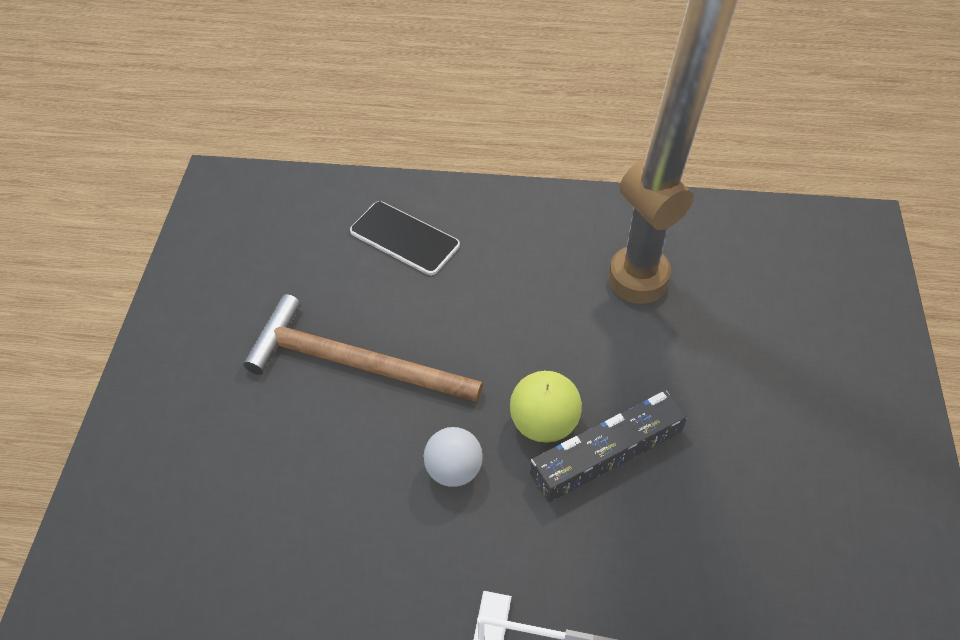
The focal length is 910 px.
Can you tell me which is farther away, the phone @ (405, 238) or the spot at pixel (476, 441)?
phone @ (405, 238)
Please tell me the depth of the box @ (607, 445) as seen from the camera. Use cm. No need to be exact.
103
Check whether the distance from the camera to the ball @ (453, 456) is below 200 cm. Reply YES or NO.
YES
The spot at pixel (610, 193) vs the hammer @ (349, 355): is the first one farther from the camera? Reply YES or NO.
YES
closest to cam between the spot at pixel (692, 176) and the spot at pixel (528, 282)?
spot at pixel (528, 282)
